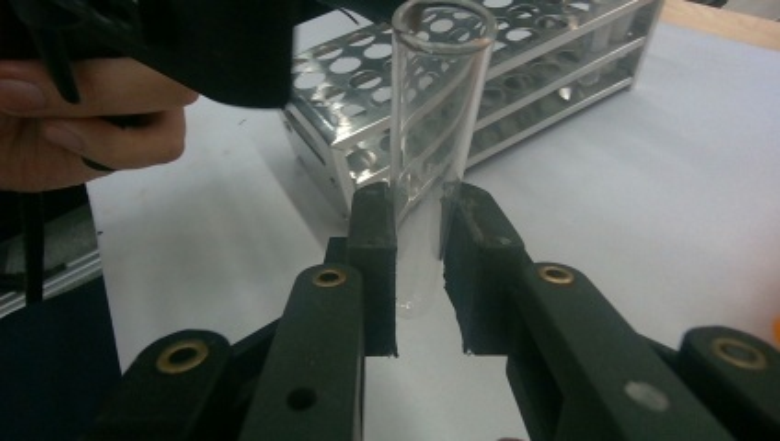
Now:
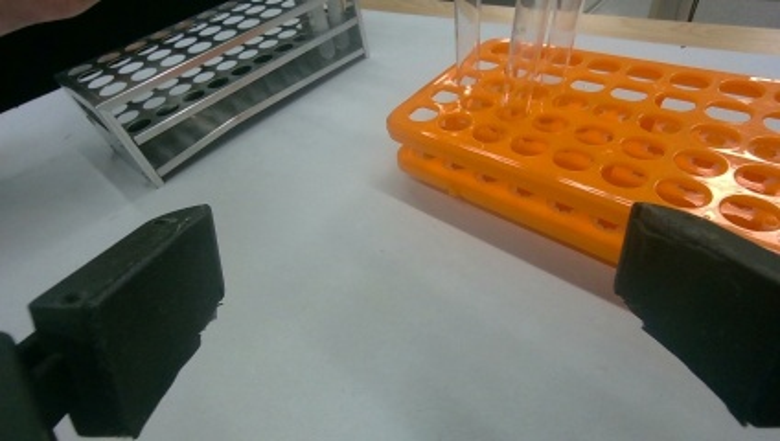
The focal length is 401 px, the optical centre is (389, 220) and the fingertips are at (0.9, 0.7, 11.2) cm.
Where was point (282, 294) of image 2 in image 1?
out of view
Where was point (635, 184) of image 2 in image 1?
out of view
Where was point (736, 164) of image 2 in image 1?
out of view
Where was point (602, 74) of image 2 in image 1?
out of view
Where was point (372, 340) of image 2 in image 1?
out of view
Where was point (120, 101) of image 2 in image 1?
[356, 141]
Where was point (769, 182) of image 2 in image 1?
out of view
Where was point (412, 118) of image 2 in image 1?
out of view
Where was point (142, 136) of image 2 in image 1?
[361, 184]
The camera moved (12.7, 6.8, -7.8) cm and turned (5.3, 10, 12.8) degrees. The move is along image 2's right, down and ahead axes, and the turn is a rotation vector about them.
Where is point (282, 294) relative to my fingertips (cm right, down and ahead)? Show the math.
In image 1: out of view, so can't triangulate
Estimated depth ≈ 22.1 cm
Right of the camera = (x − centre x) × depth ÷ focal length = (282 − 389) × 22.1 ÷ 401 = -5.9 cm
Down from the camera = (y − centre y) × depth ÷ focal length = (294 − 220) × 22.1 ÷ 401 = 4.1 cm
Offset = (right, down, depth) − fingertips = (-5.9, 4.1, 22.1) − (0.9, 0.7, 11.2) = (-6.8, 3.4, 10.9) cm
Between the fingers? no
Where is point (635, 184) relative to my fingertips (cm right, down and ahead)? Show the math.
In image 1: out of view, so can't triangulate
Estimated depth ≈ 17.1 cm
Right of the camera = (x − centre x) × depth ÷ focal length = (635 − 389) × 17.1 ÷ 401 = 10.5 cm
Down from the camera = (y − centre y) × depth ÷ focal length = (184 − 220) × 17.1 ÷ 401 = -1.5 cm
Offset = (right, down, depth) − fingertips = (10.5, -1.5, 17.1) − (0.9, 0.7, 11.2) = (9.6, -2.2, 5.9) cm
Between the fingers? no
